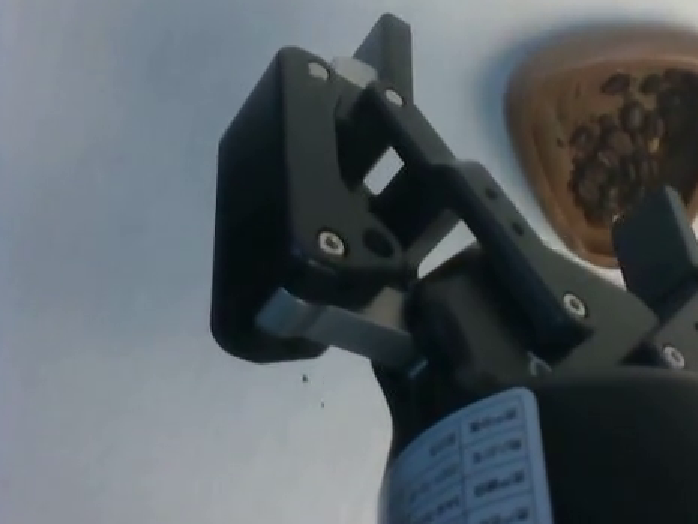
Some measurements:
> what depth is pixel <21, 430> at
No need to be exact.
About 48 cm from the camera.
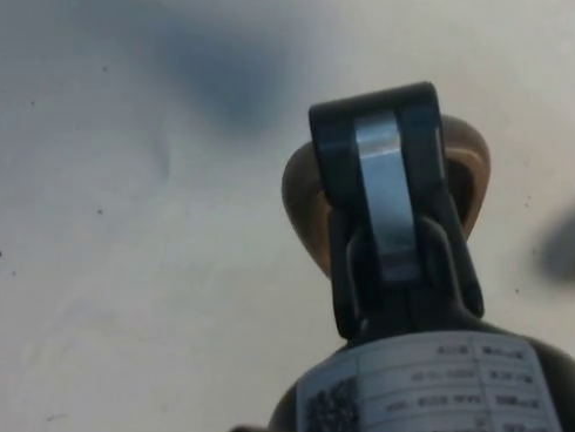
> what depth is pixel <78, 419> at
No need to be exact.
About 54 cm from the camera.
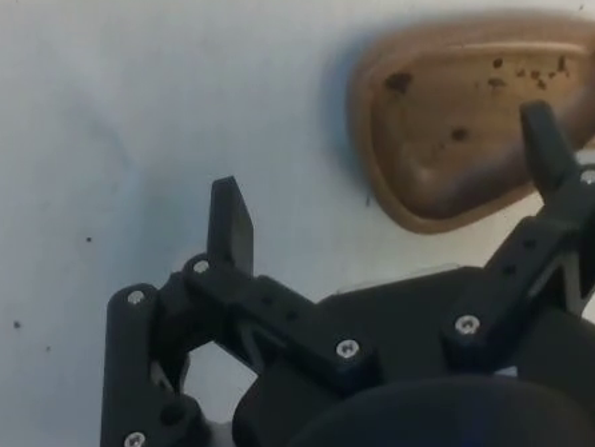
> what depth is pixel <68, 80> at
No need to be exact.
About 29 cm from the camera.
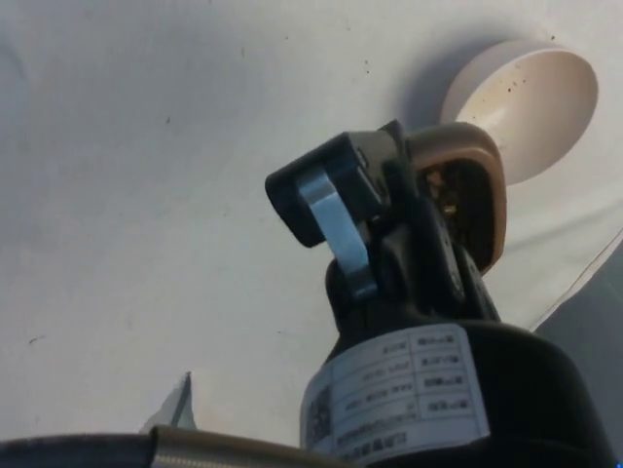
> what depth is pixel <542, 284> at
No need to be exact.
About 69 cm from the camera.
